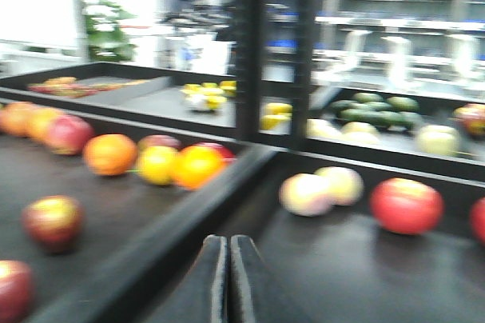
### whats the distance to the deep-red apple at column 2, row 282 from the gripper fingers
Around 40.5 centimetres.

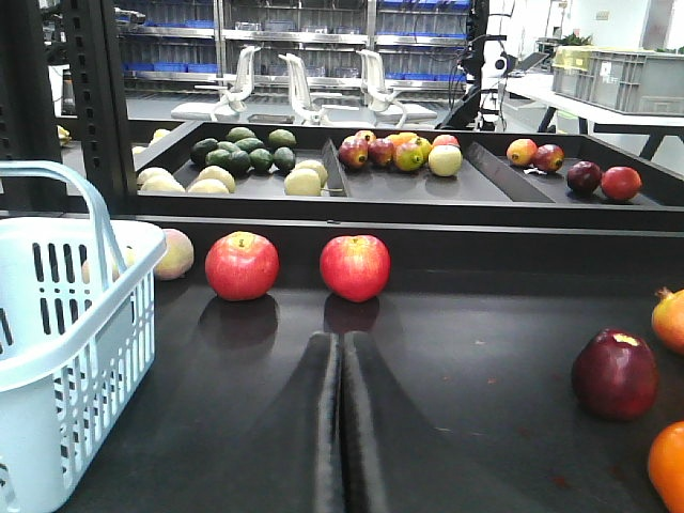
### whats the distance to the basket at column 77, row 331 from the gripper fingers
Around 30.8 centimetres.

